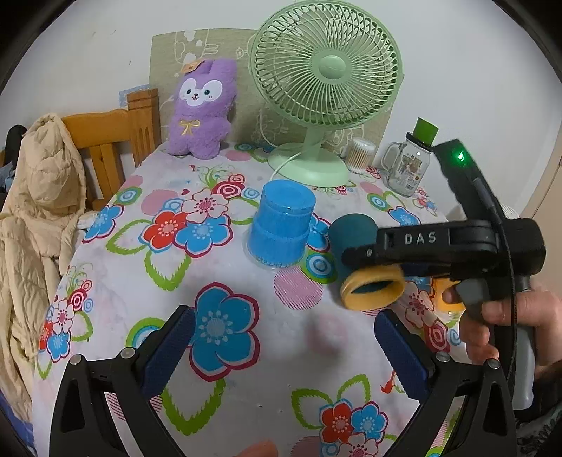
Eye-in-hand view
1. ok so the green fan near <326, 65> and the purple plush toy near <206, 94>, which one is further away from the camera in this shot
[A] the purple plush toy
[B] the green fan
A
2. What is the longest measurement of the blue cup near <278, 238>?
[A] 9 cm
[B] 3 cm
[C] 4 cm
[D] 6 cm
A
3. Do you know how wide the blue cup near <278, 238> is?
[A] 11 cm
[B] 6 cm
[C] 20 cm
[D] 38 cm
B
4. Say how far the purple plush toy near <206, 94> is from the blue cup near <278, 238>.
[A] 19 cm
[B] 33 cm
[C] 11 cm
B
